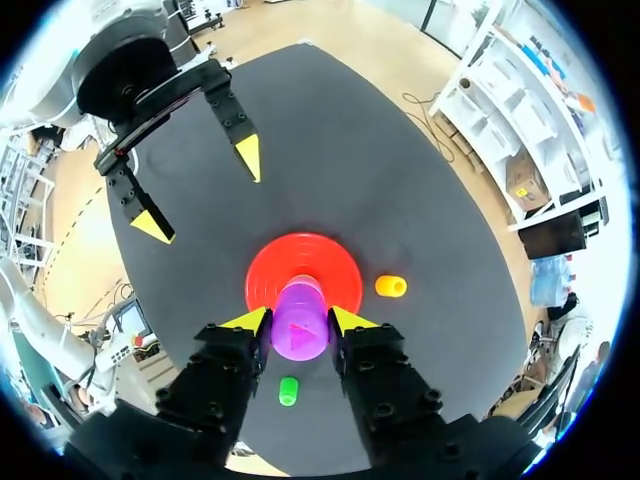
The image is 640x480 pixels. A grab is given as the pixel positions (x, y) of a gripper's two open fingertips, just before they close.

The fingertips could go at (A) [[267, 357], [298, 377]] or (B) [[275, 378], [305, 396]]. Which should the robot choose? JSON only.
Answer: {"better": "B", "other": "misses"}

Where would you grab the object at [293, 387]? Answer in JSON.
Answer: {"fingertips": [[274, 386], [303, 391]]}

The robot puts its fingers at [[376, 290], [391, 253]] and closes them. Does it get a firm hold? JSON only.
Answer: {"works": false, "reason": "slips"}

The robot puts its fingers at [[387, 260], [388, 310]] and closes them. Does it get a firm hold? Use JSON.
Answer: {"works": true}

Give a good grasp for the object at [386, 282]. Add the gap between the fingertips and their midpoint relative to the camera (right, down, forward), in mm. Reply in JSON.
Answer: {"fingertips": [[385, 302], [392, 269]], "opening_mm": 50, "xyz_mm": [119, 76, 284]}

